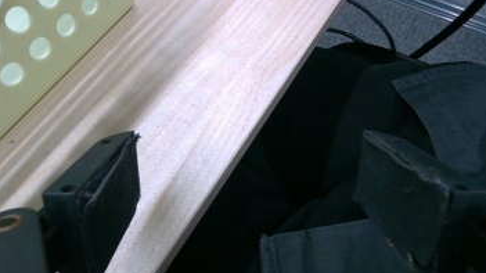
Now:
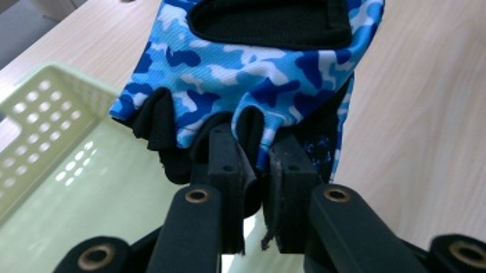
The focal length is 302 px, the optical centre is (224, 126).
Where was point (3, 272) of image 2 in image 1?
out of view
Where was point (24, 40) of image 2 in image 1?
out of view
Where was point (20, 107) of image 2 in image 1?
out of view
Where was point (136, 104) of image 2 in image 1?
out of view
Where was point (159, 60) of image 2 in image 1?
out of view
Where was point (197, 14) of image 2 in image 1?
out of view
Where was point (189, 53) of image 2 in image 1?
out of view
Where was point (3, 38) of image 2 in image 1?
out of view
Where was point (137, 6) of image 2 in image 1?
out of view
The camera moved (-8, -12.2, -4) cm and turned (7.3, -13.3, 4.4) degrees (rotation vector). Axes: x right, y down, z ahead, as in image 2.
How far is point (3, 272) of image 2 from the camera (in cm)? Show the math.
Same point in image 1: out of view, so can't triangulate
Depth by eye ≈ 26.1 cm
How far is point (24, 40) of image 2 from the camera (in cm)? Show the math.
Same point in image 1: out of view, so can't triangulate
Depth by eye ≈ 124.2 cm
